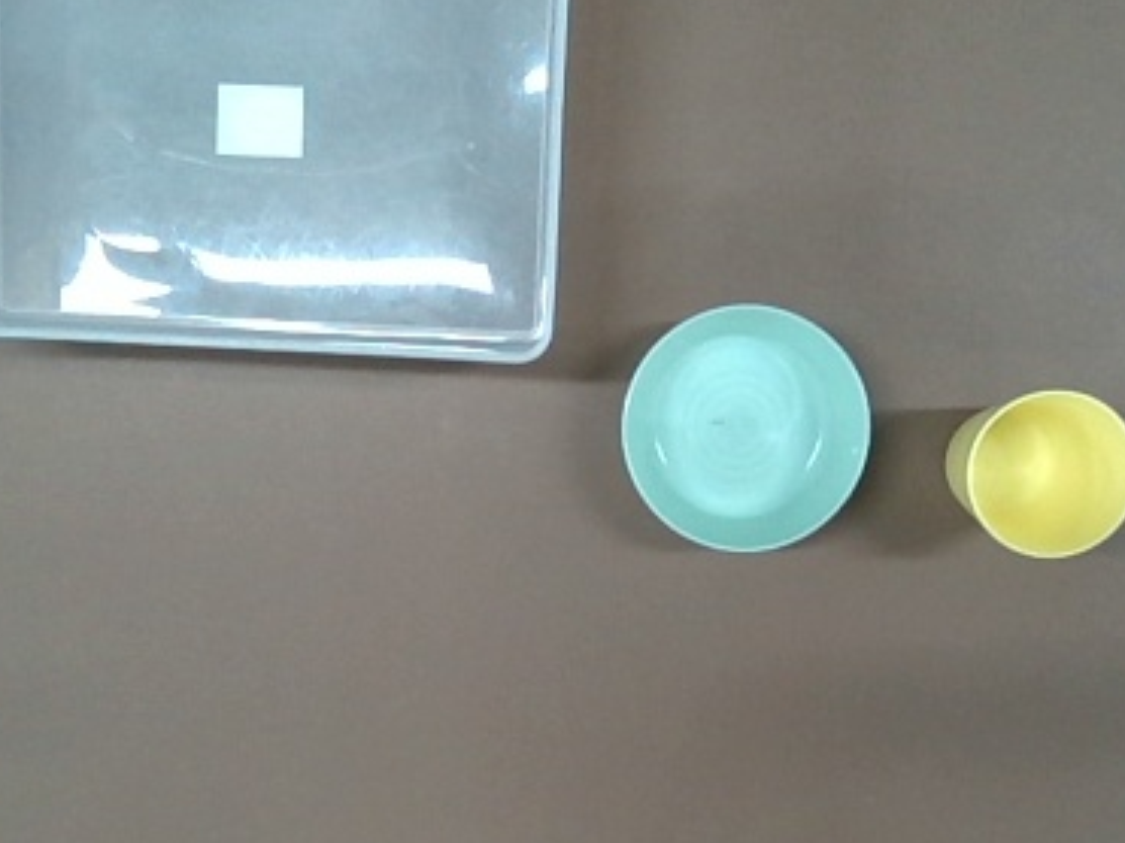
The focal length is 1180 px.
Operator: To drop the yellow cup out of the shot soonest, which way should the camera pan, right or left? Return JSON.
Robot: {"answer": "left"}
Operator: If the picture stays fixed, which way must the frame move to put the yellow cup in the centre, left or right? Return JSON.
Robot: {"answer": "right"}
